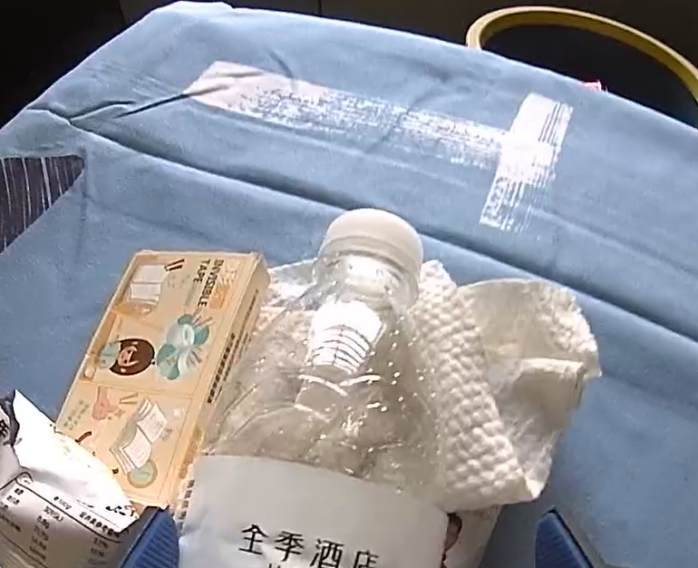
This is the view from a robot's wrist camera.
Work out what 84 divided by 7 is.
84 divided by 7 is 12.

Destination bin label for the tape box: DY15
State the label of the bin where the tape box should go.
The tape box should go in the bin labelled DY15.

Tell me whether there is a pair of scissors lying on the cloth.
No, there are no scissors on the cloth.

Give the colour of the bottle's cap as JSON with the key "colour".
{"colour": "white"}

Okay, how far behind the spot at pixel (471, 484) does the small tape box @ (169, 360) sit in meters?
0.045 m.

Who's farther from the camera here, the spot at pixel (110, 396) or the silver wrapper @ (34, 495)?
The spot at pixel (110, 396).

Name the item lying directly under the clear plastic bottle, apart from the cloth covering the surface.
A crumpled white paper towel

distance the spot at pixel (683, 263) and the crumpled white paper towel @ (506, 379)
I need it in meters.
0.133 m.

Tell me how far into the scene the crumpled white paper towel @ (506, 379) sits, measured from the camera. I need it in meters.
0.151 m.

